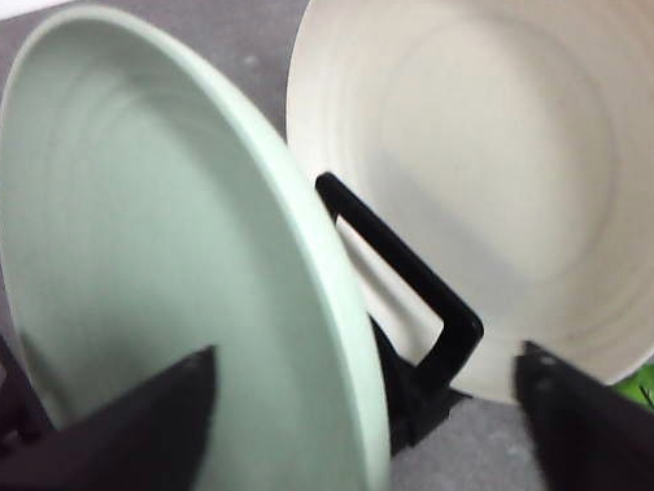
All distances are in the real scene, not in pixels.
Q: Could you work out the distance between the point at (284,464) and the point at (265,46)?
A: approx. 38 cm
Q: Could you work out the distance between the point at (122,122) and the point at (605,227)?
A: approx. 17 cm
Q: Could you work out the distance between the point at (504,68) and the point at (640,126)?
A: approx. 7 cm
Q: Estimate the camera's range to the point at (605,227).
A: approx. 21 cm
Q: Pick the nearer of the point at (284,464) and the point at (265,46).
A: the point at (284,464)
